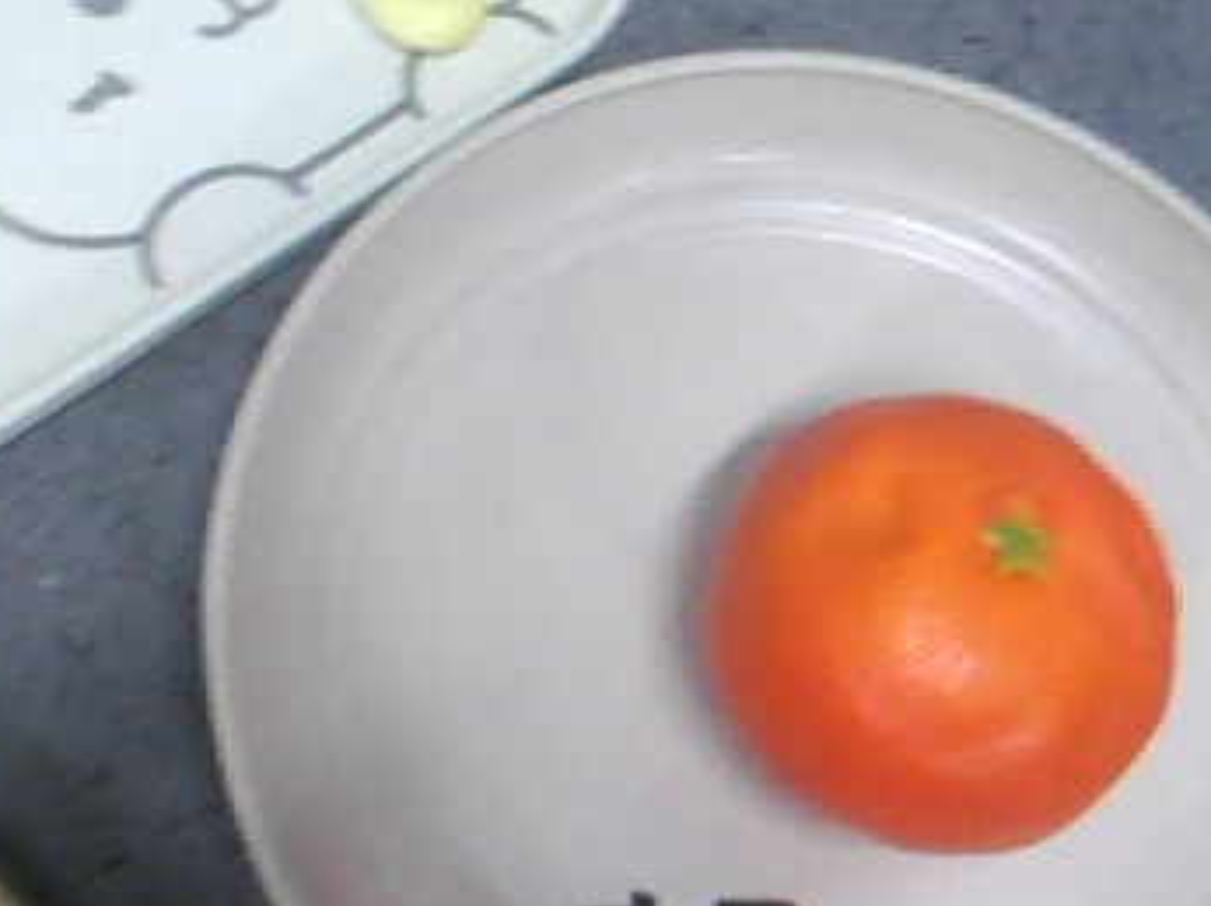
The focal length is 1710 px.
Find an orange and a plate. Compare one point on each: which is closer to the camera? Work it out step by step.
Orange: at (943, 606), depth ≈ 23.7 cm
Plate: at (509, 414), depth ≈ 28.5 cm
Comparison: 23.7 < 28.5
Answer: orange
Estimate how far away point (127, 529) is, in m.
0.274
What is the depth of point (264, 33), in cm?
29.7
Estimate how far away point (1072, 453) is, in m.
0.254
